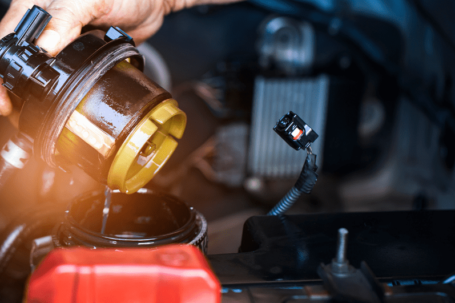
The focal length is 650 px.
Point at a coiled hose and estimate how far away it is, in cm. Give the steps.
Location: (298, 186)
Opposite edges: (277, 215), (315, 155)
Size in pixels = √((315 − 277)² + (215 − 155)²) = 71 px
True size ≈ 5.0 cm
Distance from the camera = focal length × true size ÷ size in pixels = 650 × 5.0 ÷ 71 = 45.8 cm
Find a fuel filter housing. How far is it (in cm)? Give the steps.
Location: (90, 103)
Opposite edges: (3, 38), (164, 161)
Size in pixels = √((164 − 3)² + (161 − 38)²) = 203 px
True size ≈ 13.3 cm
Distance from the camera = focal length × true size ÷ size in pixels = 650 × 13.3 ÷ 203 = 42.6 cm
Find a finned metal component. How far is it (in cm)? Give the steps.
Location: (270, 113)
Opposite edges: (261, 177), (304, 79)
Size in pixels = √((304 − 261)² + (177 − 79)²) = 107 px
True size ≈ 13.2 cm
Distance from the camera = focal length × true size ÷ size in pixels = 650 × 13.2 ÷ 107 = 80.2 cm
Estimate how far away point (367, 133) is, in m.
0.859
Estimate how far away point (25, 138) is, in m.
0.454
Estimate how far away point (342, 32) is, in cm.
79.7
